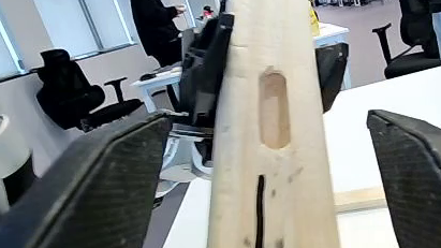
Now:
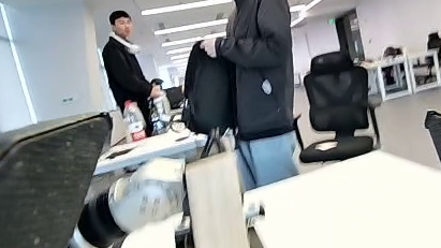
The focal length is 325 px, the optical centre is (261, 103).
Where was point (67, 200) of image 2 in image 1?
on the gripper
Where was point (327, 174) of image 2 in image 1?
[428, 76]
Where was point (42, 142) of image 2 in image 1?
on the gripper
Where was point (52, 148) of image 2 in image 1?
on the gripper
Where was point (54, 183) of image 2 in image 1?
on the gripper
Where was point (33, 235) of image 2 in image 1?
on the gripper
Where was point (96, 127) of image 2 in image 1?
on the gripper
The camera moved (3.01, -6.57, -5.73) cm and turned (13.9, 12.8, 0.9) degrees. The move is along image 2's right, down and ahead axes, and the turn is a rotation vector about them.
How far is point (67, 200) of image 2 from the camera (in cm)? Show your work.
Match in image 1: it moves with the camera, so can't triangulate
Estimated depth: about 7.5 cm
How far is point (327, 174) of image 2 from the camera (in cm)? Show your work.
Match in image 1: (428, 76)
Lens distortion: small
Corrected for the turn = (428, 76) rotated by (-13.9, -12.8, -0.9) degrees = (345, 153)
Disparity in y = 153 - 174 = -21 px
Pixels from centre = 153 - 103 = 50 px
Depth = (focal length * move down - pixels from centre * move ahead) / disparity = (325 * (-6.57) - 50 * (-5.73)) / (-21) = (-2135.25 - (-286.5)) / (-21) = -1848.75 / (-21) = 88.0 cm
